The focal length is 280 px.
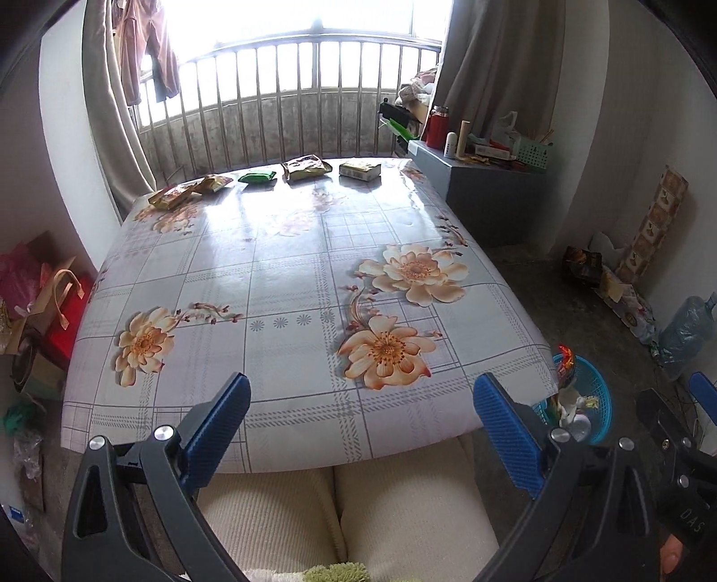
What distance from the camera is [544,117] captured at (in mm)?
871

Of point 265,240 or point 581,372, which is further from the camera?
point 581,372

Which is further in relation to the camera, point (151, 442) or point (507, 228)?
point (507, 228)

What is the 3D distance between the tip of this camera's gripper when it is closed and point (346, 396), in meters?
0.096

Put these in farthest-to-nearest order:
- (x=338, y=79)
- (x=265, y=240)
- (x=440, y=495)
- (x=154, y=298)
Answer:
(x=338, y=79), (x=265, y=240), (x=154, y=298), (x=440, y=495)

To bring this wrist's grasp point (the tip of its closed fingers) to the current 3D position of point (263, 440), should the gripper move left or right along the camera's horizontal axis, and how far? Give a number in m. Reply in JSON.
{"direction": "left", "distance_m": 0.075}

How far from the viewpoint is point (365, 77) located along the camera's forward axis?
150.7 cm

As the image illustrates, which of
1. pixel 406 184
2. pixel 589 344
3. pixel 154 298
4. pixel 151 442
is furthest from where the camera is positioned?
pixel 589 344

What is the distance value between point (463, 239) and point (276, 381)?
12.10 inches

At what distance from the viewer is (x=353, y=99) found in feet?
5.350

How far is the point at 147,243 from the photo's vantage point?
374mm

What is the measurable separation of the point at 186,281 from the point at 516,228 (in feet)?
4.289

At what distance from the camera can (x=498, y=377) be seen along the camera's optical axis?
226 millimetres

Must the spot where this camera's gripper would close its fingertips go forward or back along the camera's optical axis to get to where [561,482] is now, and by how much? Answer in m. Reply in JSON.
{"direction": "back", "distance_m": 0.087}

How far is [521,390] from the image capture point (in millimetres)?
214

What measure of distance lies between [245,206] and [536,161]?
117.2 cm

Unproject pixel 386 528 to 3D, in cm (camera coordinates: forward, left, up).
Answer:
(16.7, -2.3, -18.4)

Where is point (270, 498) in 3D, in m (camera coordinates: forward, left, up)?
(0.180, 0.074, -0.164)

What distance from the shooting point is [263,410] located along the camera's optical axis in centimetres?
20.4

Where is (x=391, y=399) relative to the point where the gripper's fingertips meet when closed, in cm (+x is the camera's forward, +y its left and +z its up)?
(8.5, -2.7, -4.5)

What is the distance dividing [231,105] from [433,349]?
2.134 m

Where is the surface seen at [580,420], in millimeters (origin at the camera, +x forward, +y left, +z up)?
(377, -438, -235)

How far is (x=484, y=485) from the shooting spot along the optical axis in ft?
1.701

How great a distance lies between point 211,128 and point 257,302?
2.058m

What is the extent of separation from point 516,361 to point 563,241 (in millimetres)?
1270

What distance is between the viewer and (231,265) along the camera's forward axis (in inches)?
12.85
